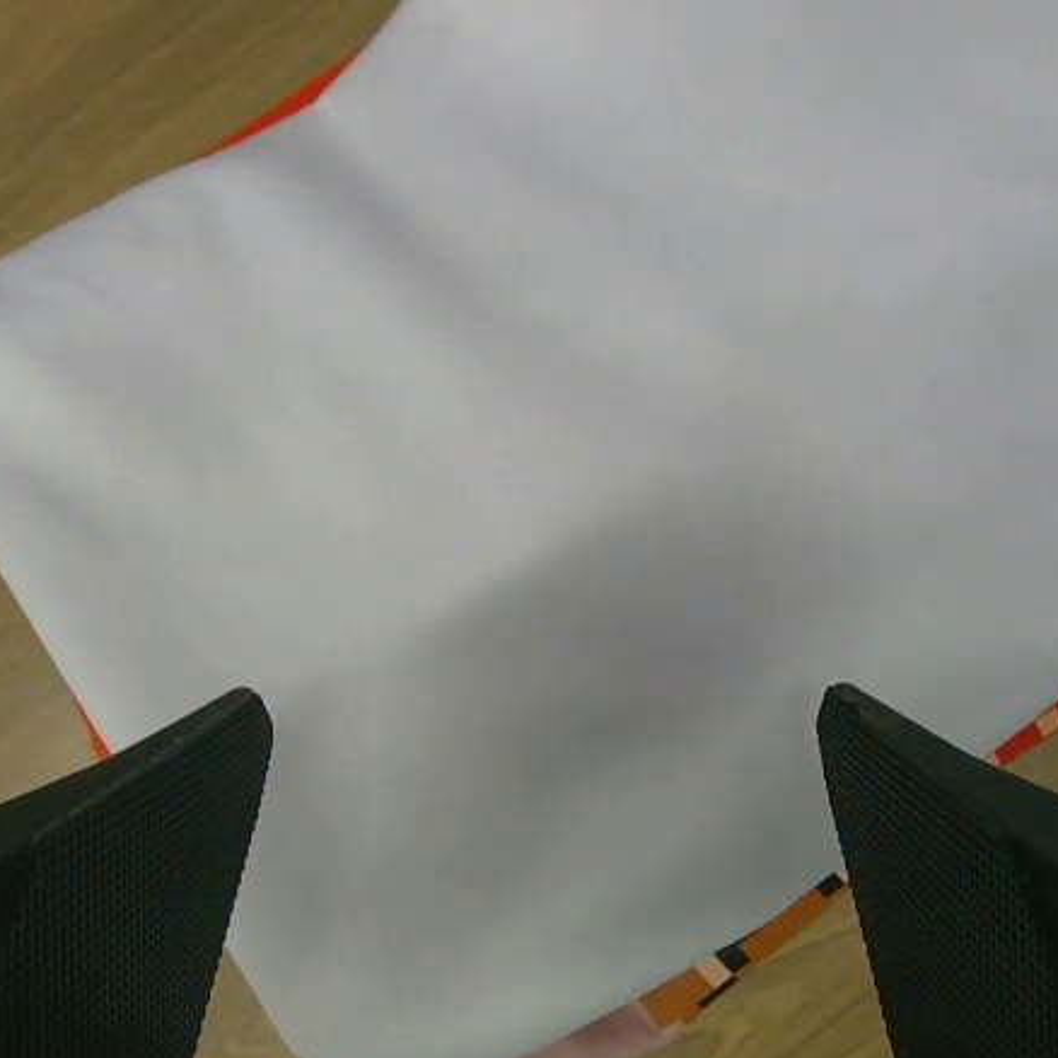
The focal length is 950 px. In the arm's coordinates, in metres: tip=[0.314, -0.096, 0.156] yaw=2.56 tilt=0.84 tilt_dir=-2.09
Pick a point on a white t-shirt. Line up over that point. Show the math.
White t-shirt: pixel (595, 532)
Spot straight below the gripper: (557, 681)
Error right in the picture ≈ 0.007 m
Error up in the picture ≈ 0.029 m
Picture right, in the arm's axes = (cos(yaw), sin(yaw)) = (cos(2.56), sin(2.56)) = (-0.836, 0.549)
Picture up, in the arm's axes = (-sin(yaw), cos(yaw)) = (-0.549, -0.836)
Move = error right · picture right + error up · picture up = 0.007 · (-0.836, 0.549) + 0.029 · (-0.549, -0.836) = (-0.022, -0.020) m
Goal = tip + move = (0.314, -0.096) + (-0.022, -0.020) = (0.292, -0.116) m
Length of the move = √((-0.022)² + (-0.020)²) = 0.030 m
Already lined up (within 0.02 m)? 0.030 ≥ 0.02, so no
